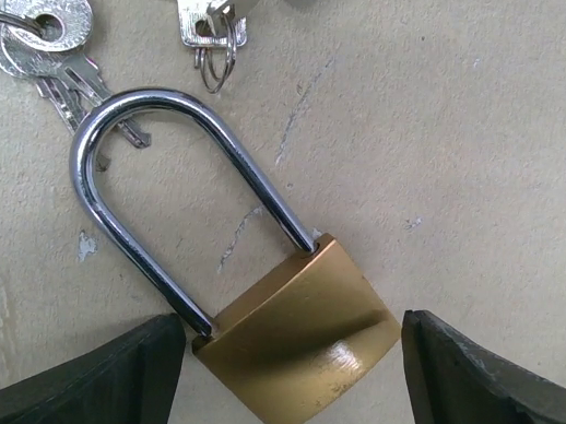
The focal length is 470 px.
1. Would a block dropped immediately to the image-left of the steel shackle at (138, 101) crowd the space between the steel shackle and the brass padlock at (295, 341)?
No
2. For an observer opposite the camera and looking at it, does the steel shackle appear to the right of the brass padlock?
Yes
